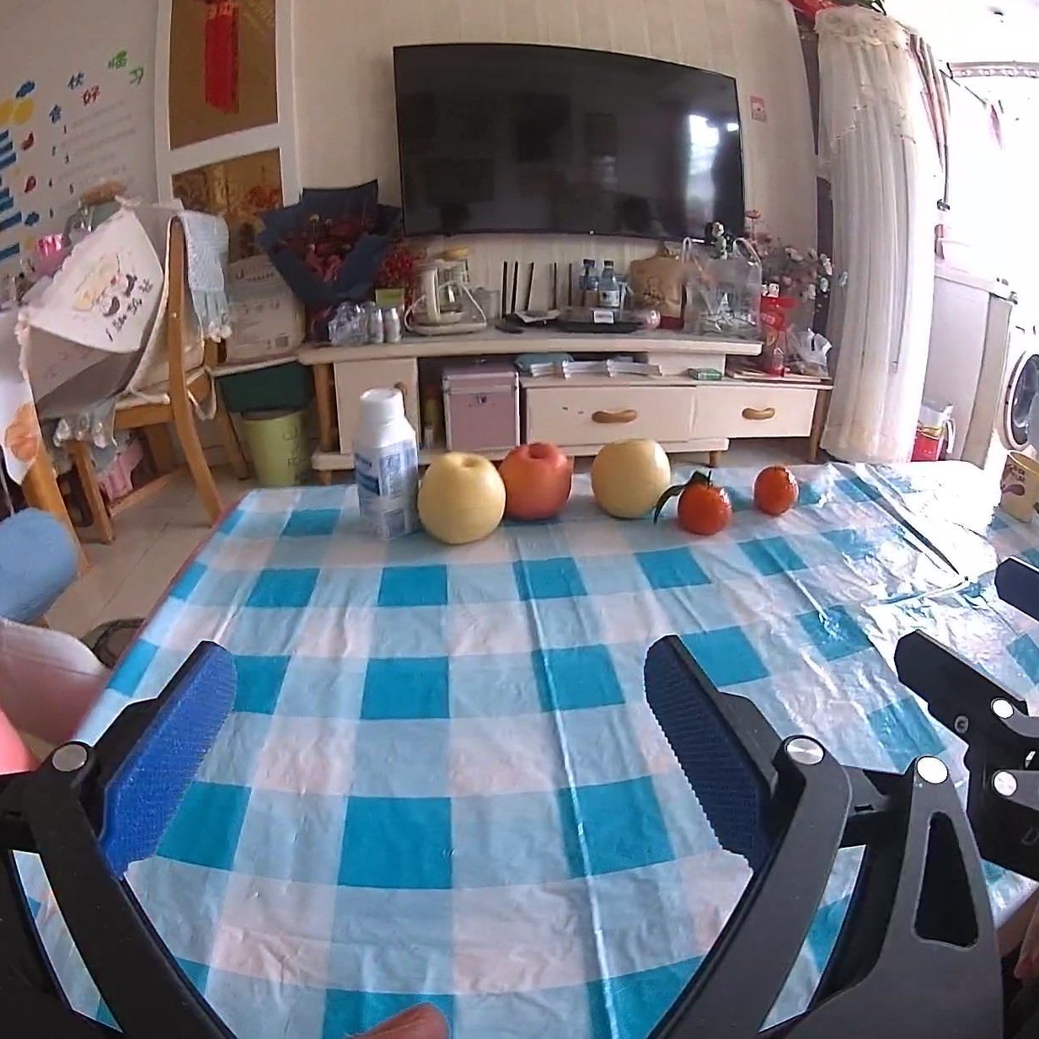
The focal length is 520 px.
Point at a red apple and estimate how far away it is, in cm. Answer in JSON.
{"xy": [535, 481], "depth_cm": 48.7}
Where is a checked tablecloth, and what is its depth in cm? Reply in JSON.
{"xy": [483, 703], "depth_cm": 31.1}
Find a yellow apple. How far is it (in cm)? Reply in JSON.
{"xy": [462, 498], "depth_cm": 45.1}
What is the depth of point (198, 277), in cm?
119.1
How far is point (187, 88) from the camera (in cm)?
124.4
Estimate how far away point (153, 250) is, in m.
1.04
